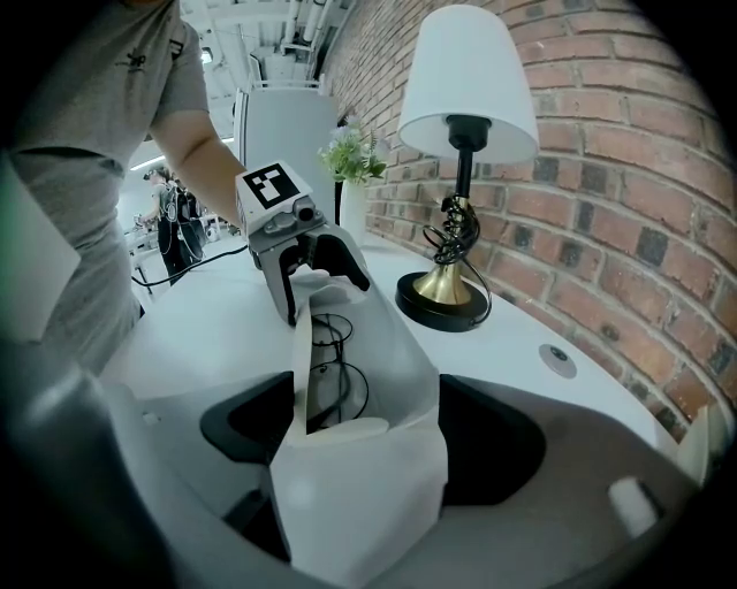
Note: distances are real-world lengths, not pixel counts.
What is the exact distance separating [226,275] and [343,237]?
0.292 m

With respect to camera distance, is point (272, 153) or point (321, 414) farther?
point (272, 153)

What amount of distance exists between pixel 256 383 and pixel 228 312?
20.7 centimetres

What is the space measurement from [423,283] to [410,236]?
12.97 inches

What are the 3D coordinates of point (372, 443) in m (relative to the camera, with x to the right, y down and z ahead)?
(0.003, 0.097, 0.092)

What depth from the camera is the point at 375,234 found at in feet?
2.385

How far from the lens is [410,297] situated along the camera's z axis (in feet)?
0.720

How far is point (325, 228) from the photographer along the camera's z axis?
22.9 cm

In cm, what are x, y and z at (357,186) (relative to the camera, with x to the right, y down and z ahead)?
(-2.7, -27.2, 40.7)

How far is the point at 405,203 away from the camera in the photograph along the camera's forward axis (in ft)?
1.651

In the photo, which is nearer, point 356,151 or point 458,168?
point 458,168

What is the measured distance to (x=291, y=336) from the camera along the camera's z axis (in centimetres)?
17.9

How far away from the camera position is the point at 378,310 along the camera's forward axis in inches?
8.85

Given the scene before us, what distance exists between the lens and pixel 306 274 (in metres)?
0.327

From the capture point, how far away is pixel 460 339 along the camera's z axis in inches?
7.21

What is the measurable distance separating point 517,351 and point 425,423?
149mm

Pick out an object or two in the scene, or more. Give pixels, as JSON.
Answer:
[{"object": "case", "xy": [357, 460]}]

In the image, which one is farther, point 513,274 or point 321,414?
point 513,274
